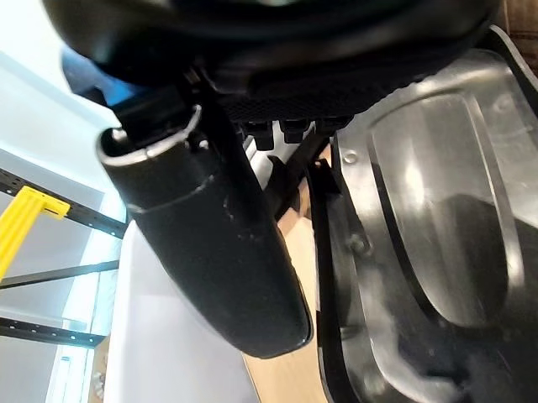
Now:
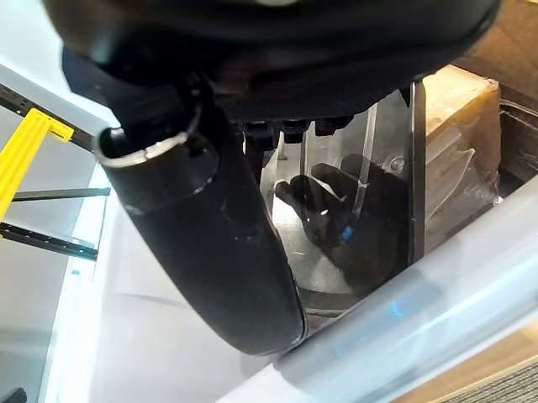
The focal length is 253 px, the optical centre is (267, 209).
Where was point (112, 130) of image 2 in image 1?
on the gripper
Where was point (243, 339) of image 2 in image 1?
on the gripper
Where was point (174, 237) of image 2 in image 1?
on the gripper
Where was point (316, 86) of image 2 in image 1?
on the gripper
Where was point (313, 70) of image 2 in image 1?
on the gripper
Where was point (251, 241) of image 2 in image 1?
on the gripper
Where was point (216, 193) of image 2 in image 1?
on the gripper
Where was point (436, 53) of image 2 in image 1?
on the gripper
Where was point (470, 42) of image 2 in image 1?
on the gripper
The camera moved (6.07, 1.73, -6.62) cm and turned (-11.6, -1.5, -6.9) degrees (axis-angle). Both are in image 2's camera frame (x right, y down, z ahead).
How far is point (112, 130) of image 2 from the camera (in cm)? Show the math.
Same point in image 1: it moves with the camera, so can't triangulate
Estimated depth: about 5.6 cm
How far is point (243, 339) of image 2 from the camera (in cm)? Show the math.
Same point in image 1: it moves with the camera, so can't triangulate
Estimated depth: about 8.6 cm
